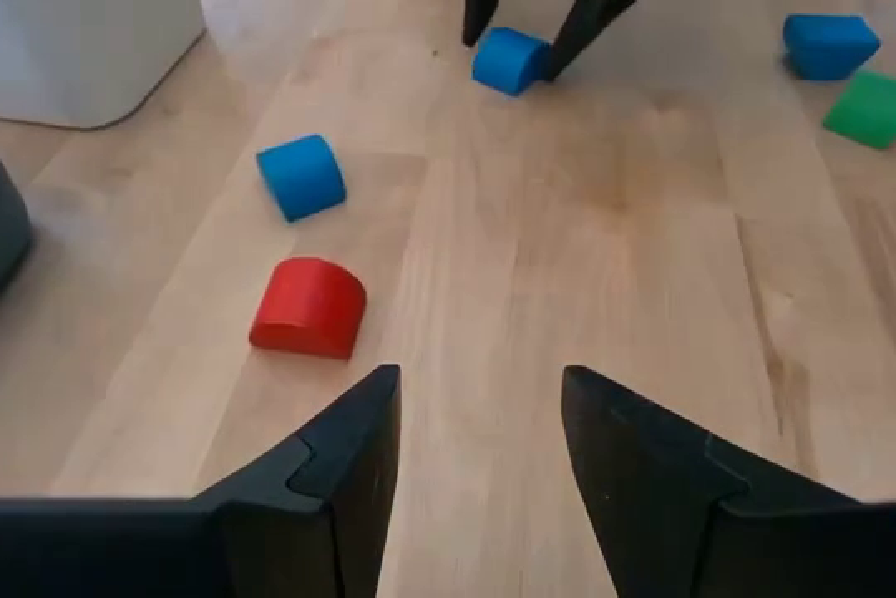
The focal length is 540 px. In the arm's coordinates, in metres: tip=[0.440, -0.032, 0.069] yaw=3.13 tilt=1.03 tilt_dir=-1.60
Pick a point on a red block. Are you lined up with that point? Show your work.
Red block: at (306, 308)
Spot straight below the gripper: (459, 514)
Gap right in the image ≈ -0.053 m
Gap up in the image ≈ 0.065 m
Image right, in the arm's axes = (cos(yaw), sin(yaw)) = (cos(3.13), sin(3.13)) = (-1.000, 0.012)
Image up, in the arm's axes = (-sin(yaw), cos(yaw)) = (-0.012, -1.000)
Move = gap right * image right + gap up * image up = -0.053 * (-1.000, 0.012) + 0.065 * (-0.012, -1.000) = (0.052, -0.066) m
Goal = tip + move = (0.440, -0.032) + (0.052, -0.066) = (0.492, -0.098) m
Distance to move = sqrt(0.052^2 + (-0.066)^2) = 0.084 m
Lined up (within 0.02 m)? 0.084 >= 0.02, so no
